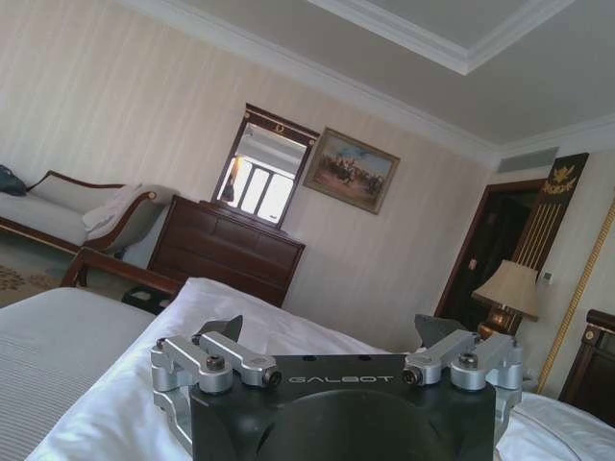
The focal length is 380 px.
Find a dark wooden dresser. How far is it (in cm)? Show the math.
Pixel: (206, 240)
Edge pixels: (161, 229), (292, 279)
Apparent span = √((292 − 161)² + (279 − 229)²) = 140 px
Actual span ≈ 115.4 cm
Depth = focal length × actual span / apparent span = 380 × 115.4 / 140 = 313.2 cm
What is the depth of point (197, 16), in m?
3.416
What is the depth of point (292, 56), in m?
3.516
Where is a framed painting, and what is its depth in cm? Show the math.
Pixel: (353, 172)
Edge pixels: (313, 155), (388, 185)
Apparent span = √((388 − 313)² + (185 − 155)²) = 81 px
Actual span ≈ 80.1 cm
Depth = focal length × actual span / apparent span = 380 × 80.1 / 81 = 375.8 cm
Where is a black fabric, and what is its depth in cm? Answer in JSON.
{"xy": [12, 184], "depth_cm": 295.7}
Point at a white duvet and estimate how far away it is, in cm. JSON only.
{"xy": [113, 423], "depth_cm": 60.9}
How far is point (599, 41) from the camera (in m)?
2.021
